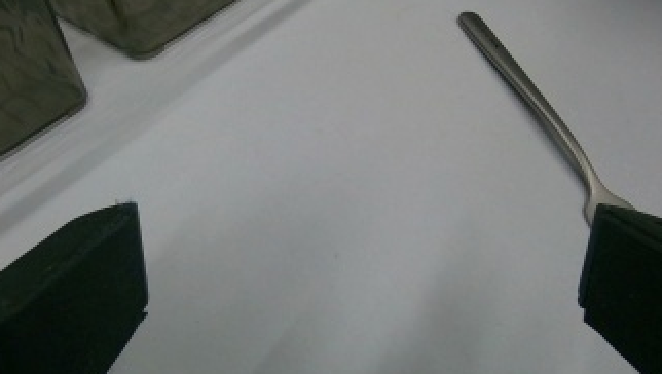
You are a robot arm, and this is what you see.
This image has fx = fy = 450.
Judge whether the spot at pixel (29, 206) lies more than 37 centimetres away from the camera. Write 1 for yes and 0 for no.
0

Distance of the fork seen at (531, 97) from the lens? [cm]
21.2 centimetres

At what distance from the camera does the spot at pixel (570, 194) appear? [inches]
7.2 inches

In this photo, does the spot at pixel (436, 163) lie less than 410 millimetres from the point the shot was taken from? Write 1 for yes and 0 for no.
1

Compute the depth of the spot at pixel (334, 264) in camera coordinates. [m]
0.155 metres

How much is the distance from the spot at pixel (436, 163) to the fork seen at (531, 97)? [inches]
2.6 inches

